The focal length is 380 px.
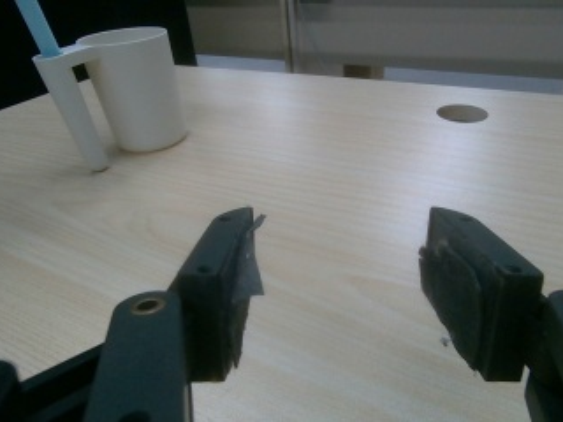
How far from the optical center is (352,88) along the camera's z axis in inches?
18.41

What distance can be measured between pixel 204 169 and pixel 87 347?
0.174 m

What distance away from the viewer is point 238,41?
1.621 metres

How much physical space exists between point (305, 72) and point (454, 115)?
133.3 centimetres

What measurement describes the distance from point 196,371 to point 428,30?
1.551m

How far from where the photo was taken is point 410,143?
33.7 cm

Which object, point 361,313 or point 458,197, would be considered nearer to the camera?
point 361,313

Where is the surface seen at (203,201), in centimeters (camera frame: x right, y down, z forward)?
(-5.8, -0.7, 29.2)

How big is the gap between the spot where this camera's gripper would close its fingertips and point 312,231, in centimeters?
13.8

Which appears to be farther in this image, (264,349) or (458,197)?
(458,197)

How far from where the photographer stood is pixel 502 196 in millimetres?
260

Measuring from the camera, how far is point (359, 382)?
16.3cm

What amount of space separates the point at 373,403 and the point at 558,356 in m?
0.112

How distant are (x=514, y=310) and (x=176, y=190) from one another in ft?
0.889

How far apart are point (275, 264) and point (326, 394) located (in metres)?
0.085

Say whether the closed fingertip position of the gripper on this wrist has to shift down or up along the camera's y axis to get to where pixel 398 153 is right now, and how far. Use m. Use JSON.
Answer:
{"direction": "up", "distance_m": 0.056}

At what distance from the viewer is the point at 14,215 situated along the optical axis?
0.300 metres

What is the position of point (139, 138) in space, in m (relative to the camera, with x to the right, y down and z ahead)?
(-0.127, -0.066, 0.353)

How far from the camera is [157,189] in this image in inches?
12.30

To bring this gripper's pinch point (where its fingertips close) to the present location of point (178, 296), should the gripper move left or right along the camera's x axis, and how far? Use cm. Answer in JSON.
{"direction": "left", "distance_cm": 3.5}

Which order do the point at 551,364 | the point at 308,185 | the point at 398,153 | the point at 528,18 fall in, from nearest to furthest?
the point at 551,364
the point at 308,185
the point at 398,153
the point at 528,18

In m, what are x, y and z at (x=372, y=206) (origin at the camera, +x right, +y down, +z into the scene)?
(0.064, -0.003, 0.266)

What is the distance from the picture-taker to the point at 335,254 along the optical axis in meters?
0.230

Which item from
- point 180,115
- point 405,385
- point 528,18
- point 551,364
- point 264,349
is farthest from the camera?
point 528,18

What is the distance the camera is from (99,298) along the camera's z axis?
22.1cm

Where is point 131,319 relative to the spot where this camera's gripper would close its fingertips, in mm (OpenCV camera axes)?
(-41, 11, -47)

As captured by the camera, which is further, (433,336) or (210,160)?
(210,160)
